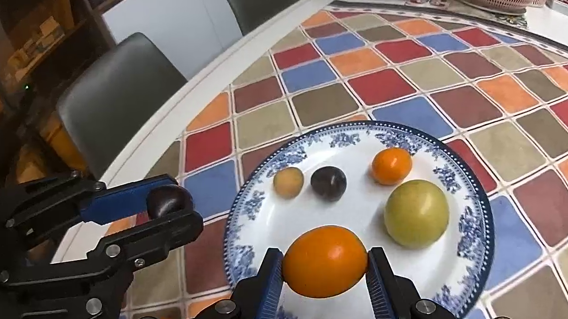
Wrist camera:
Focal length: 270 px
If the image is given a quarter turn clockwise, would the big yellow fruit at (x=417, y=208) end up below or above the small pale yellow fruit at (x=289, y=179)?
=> below
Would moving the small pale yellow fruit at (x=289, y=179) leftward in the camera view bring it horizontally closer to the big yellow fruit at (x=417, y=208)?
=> no
